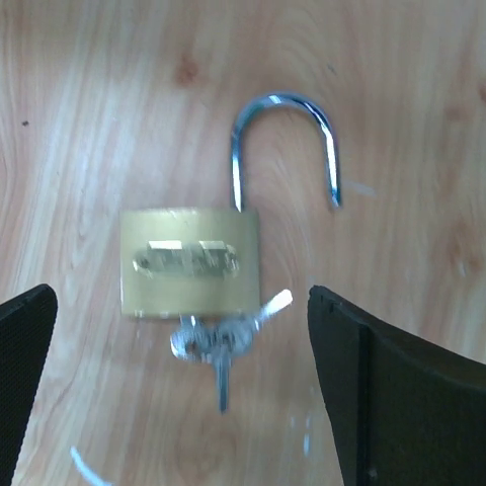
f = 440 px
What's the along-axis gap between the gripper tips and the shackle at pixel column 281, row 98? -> 12.0 cm
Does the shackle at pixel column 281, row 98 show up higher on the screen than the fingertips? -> yes
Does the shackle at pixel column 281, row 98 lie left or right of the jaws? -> right
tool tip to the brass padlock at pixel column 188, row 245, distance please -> 6.9 cm
